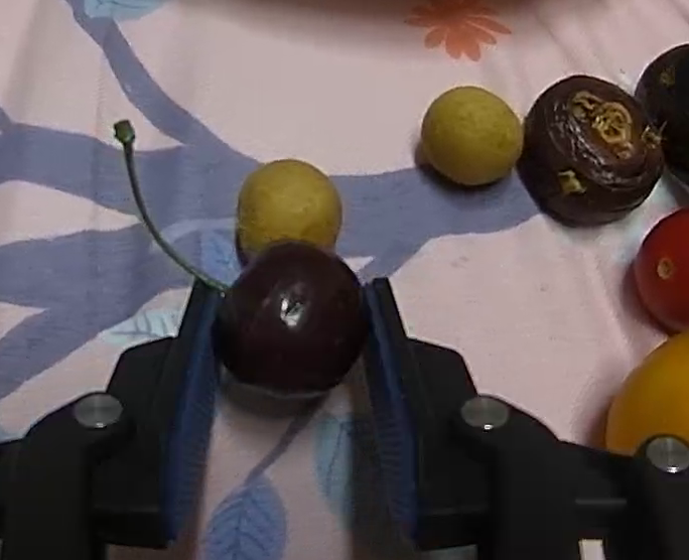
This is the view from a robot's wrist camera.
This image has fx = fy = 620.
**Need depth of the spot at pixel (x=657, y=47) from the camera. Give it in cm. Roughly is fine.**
Looks like 19 centimeters.

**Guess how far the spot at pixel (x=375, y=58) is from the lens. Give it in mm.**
The camera is 176 millimeters from the spot at pixel (x=375, y=58).

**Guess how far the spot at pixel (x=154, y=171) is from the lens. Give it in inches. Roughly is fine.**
Maybe 6 inches.

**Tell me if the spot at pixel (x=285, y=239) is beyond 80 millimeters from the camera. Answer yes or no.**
Yes

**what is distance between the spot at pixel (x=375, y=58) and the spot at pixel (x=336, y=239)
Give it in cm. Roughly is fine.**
Around 7 centimeters, point to point.

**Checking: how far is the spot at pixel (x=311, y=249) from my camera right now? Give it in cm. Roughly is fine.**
Roughly 12 centimeters from the viewpoint.

